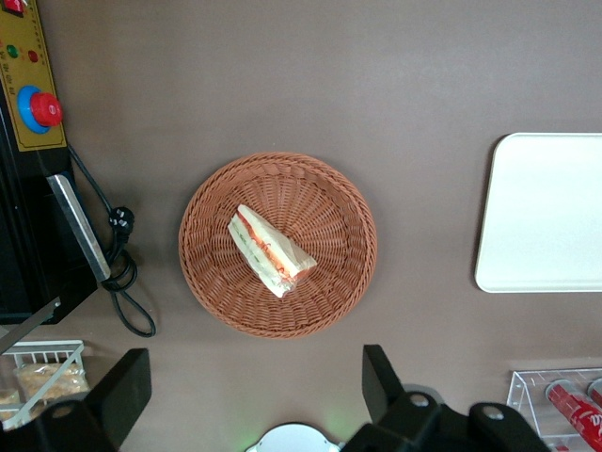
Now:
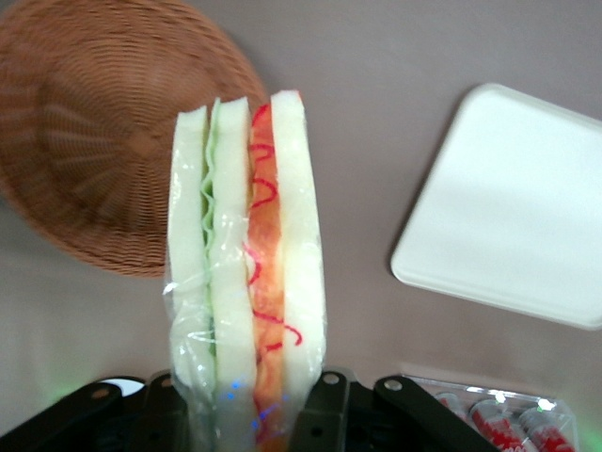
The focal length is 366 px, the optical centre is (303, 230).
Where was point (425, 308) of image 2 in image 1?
[515, 309]
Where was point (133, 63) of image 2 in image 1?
[265, 194]
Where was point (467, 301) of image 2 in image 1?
[549, 295]
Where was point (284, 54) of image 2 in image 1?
[360, 157]
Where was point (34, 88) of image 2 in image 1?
[208, 227]
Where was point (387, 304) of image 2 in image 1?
[482, 314]
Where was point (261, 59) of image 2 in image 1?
[345, 166]
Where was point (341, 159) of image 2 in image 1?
[416, 214]
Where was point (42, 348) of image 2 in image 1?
[226, 412]
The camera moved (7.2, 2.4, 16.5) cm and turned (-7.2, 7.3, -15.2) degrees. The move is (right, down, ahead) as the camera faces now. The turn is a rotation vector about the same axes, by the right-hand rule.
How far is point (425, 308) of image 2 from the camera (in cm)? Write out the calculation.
Match in image 1: (515, 309)
Lens distortion: small
Corrected for the turn = (515, 309) rotated by (7.2, -7.3, 15.2) degrees = (433, 301)
Disparity in x = 433 - 425 = 8 px, too small to triangulate
Depth by eye ~ 53.6 cm
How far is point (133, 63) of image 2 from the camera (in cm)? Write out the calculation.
Match in image 1: (265, 194)
Lens distortion: small
Corrected for the turn = (265, 194) rotated by (7.2, -7.3, 15.2) degrees = (234, 130)
Disparity in x = 234 - 133 = 101 px
Pixels from centre = 234 - 303 = -69 px
Depth = (focal length * move right - pixels from centre * move ahead) / disparity = (366 * 7.2 - (-69) * 16.5) / 101 = (2635.2 - (-1138.5)) / 101 = 3773.7 / 101 = 37.4 cm
